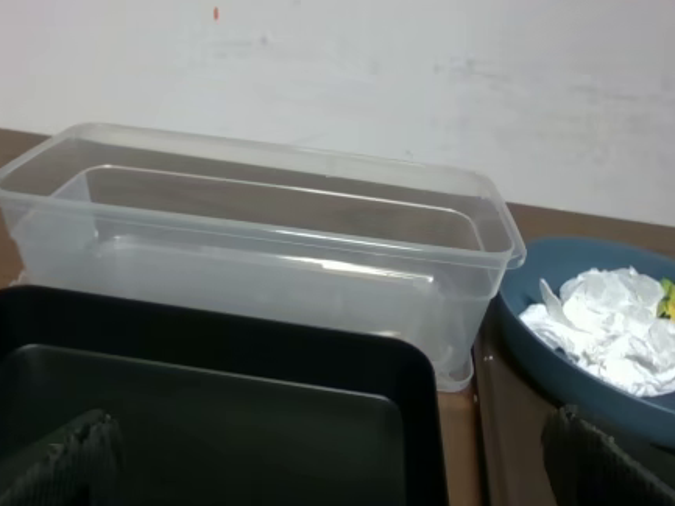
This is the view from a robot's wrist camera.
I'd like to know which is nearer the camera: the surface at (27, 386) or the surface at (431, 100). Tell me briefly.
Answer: The surface at (27, 386) is nearer.
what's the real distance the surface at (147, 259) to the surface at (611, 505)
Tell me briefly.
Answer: 27.3 centimetres or so.
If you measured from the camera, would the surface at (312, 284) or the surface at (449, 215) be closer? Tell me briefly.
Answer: The surface at (312, 284) is nearer the lens.
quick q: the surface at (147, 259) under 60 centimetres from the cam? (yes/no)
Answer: yes
